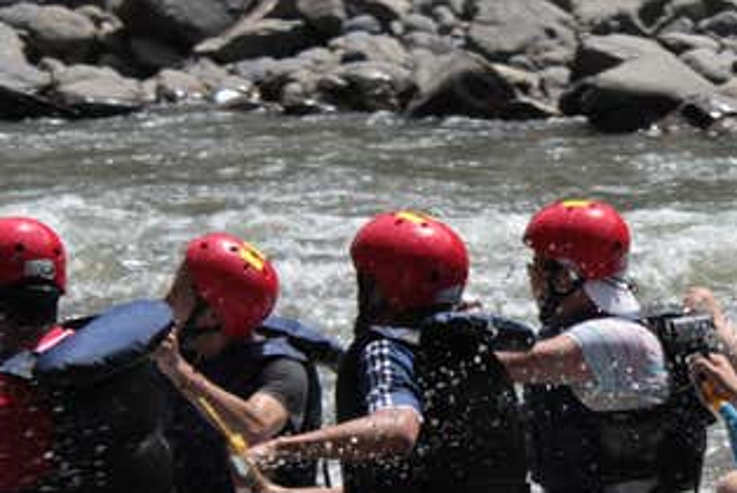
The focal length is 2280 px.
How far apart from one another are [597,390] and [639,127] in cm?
878

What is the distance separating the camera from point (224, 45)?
15.6 m

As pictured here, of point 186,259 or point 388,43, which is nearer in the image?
point 186,259

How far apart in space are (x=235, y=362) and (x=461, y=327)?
1.27 metres

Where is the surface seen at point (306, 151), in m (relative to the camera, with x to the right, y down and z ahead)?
(-0.36, -0.56, 13.47)

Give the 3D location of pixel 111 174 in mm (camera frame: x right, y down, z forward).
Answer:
(-1433, -399, 12902)

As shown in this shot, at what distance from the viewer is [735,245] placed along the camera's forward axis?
10786 mm

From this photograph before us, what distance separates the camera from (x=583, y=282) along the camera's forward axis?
5212mm

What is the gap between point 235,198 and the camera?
12161mm

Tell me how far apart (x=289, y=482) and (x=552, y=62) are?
9.07 m

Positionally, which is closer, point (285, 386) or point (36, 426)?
point (36, 426)

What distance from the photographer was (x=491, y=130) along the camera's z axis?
45.9ft

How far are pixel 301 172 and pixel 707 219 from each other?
2.62 m

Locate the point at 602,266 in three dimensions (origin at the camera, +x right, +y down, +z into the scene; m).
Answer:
(0.53, 0.05, 5.19)

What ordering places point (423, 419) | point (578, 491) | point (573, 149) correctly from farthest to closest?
point (573, 149) > point (578, 491) > point (423, 419)

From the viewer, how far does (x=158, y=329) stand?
478cm

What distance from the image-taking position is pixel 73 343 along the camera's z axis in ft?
15.4

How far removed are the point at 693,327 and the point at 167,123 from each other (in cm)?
944

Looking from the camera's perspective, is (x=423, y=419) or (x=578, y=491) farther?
(x=578, y=491)

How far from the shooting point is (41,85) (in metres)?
14.7

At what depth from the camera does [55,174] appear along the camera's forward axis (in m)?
12.9

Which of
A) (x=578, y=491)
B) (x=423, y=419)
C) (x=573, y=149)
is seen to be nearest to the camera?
(x=423, y=419)

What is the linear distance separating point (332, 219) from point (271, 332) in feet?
19.3
